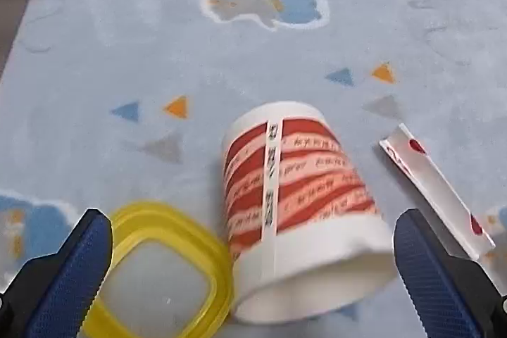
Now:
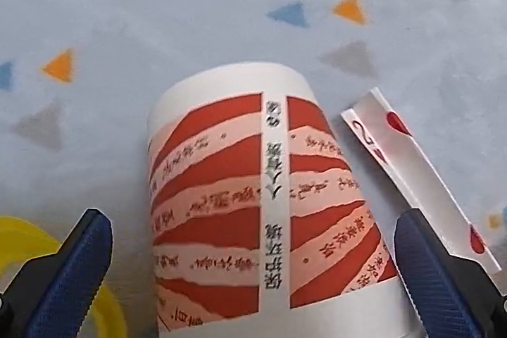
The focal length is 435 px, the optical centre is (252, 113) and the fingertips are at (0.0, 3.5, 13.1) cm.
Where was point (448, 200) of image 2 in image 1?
[457, 201]
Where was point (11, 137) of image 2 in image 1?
[140, 154]
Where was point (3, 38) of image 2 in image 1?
[127, 84]
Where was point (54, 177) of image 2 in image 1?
[177, 182]
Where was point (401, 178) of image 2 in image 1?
[422, 185]
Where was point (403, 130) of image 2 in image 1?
[423, 152]
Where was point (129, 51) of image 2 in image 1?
[228, 98]
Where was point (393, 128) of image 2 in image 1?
[415, 151]
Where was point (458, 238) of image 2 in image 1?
[463, 227]
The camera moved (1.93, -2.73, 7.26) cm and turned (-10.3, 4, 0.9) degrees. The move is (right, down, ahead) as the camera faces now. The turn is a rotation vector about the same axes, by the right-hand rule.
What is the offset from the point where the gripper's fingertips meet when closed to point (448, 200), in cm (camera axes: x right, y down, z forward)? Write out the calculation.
In image 1: (457, 201)
Lens distortion: significant, but it mostly cancels in the depth
Without the rotation = (457, 201) rotated by (10.3, -4, -0.9) degrees = (418, 117)
Disparity in y = 117 − 200 = -83 px
Pixels from centre = 117 − 113 = 4 px
Depth = (focal length × move down − pixels from centre × move ahead) ÷ disparity = (435 × (-2.73) − 4 × 7.26) ÷ (-83) = (-1187.55 − 29.04) ÷ (-83) = -1216.59 ÷ (-83) = 14.7 cm
Right of the camera ≈ 7.3 cm
Down from the camera ≈ 3.2 cm
From the fingertips = (right, down, depth) − fingertips = (7.3, 3.2, 14.7) − (0.0, 3.5, 13.1) = (7.3, -0.3, 1.6) cm
Between the fingers? no
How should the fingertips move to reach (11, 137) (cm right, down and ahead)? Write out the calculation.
In image 1: (140, 154)
Lens distortion: too large to triangulate
Estimated depth ≈ 15.4 cm
Right of the camera ≈ -9.6 cm
Down from the camera ≈ 1.0 cm
From the fingertips = (right, down, depth) − fingertips = (-9.6, 1.0, 15.4) − (0.0, 3.5, 13.1) = (-9.6, -2.5, 2.3) cm
Between the fingers? no
